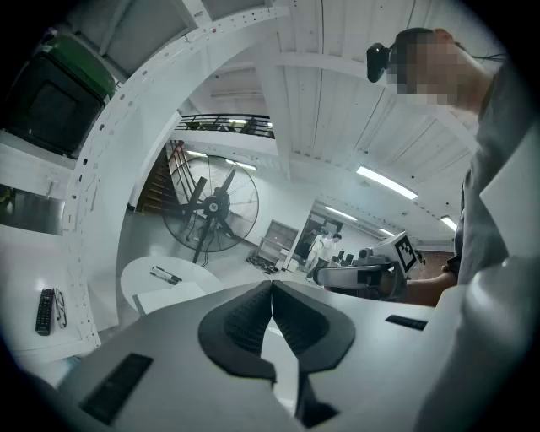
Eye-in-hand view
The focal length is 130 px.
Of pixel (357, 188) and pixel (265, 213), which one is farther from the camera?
pixel (265, 213)
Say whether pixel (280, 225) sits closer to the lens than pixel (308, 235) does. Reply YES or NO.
YES
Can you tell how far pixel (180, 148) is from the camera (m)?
~3.72 metres
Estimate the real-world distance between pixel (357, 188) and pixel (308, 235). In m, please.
~2.22 metres
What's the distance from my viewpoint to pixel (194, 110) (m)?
~3.90 metres
